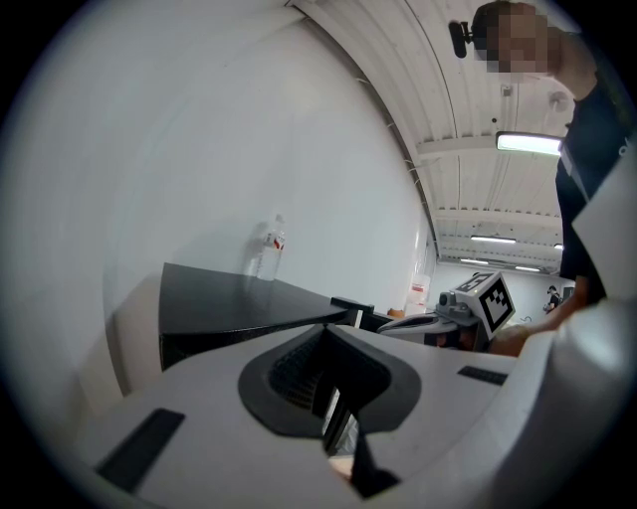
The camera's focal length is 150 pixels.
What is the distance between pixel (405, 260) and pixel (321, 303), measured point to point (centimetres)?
approximately 188.3 centimetres
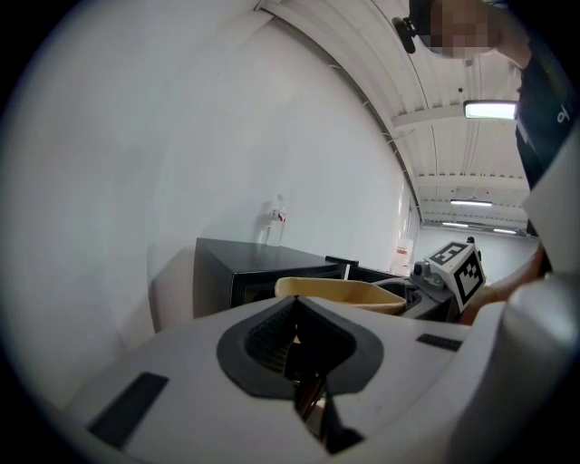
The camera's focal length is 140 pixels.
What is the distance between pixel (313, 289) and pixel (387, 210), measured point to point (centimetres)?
approximately 193.0 centimetres
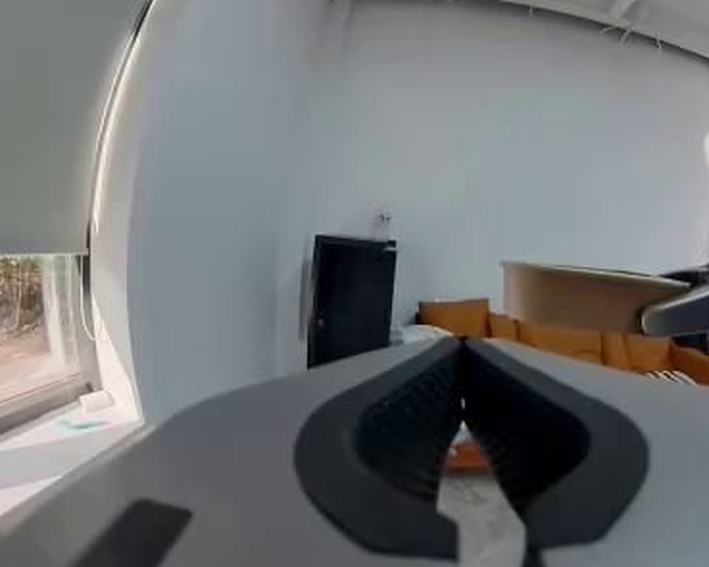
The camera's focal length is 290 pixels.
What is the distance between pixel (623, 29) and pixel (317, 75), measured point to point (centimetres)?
approximately 224.5 centimetres
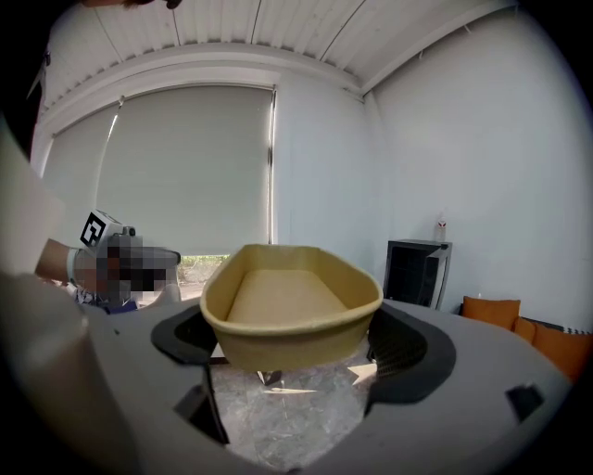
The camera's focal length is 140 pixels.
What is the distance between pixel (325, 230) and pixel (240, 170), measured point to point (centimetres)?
approximately 84.3 centimetres
